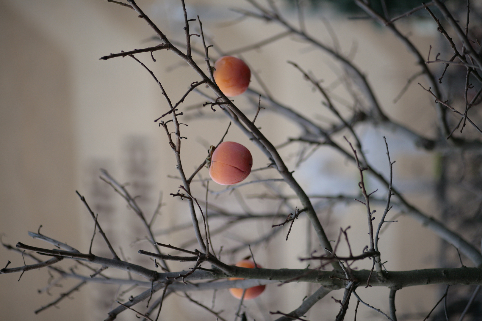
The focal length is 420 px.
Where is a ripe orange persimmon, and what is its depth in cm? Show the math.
Position in the image: (230, 163)
Edges: (214, 181), (245, 147)
Size in pixels = √((245 − 214)² + (181 − 147)²) = 46 px
Physical size ≈ 7.0 cm
Distance = focal length × physical size / size in pixels = 420 × 7.0 / 46 = 63.9 cm
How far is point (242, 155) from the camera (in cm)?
64.5
